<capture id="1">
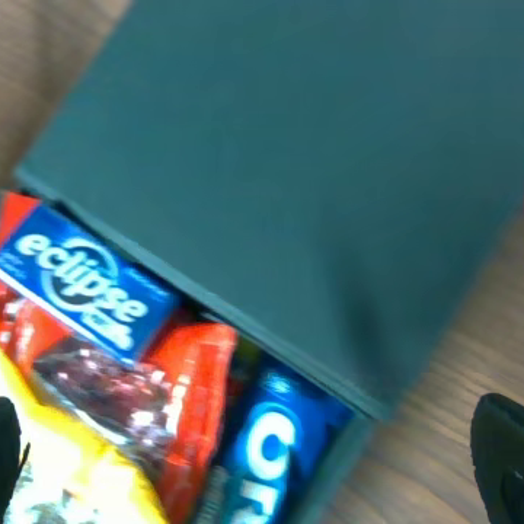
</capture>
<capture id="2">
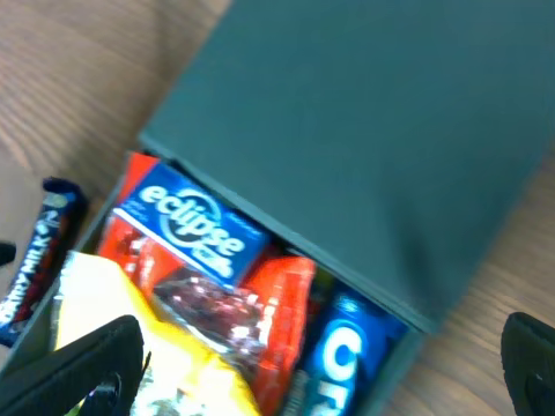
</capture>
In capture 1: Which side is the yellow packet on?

left

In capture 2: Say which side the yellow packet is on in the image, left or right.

left

